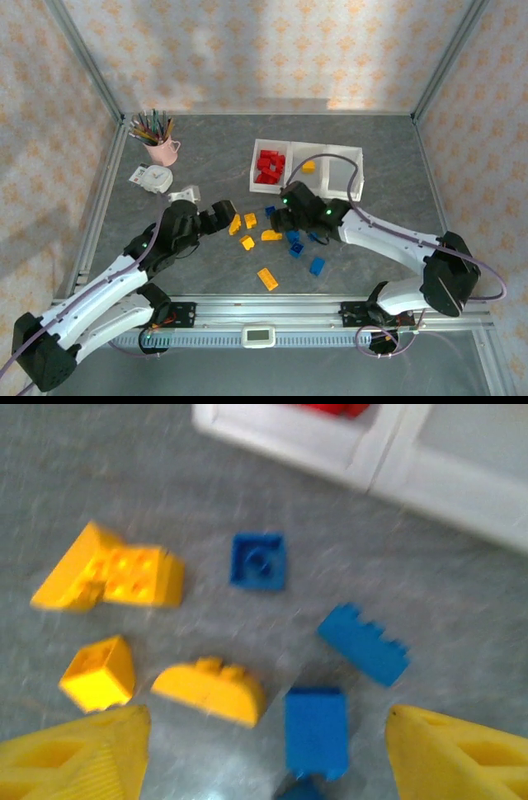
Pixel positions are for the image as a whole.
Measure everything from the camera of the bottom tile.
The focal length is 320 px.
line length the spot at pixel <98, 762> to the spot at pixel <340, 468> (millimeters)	177
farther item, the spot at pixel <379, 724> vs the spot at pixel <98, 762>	spot at pixel <379, 724>
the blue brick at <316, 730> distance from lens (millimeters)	168
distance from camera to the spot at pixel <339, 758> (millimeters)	164
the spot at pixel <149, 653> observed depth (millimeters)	222
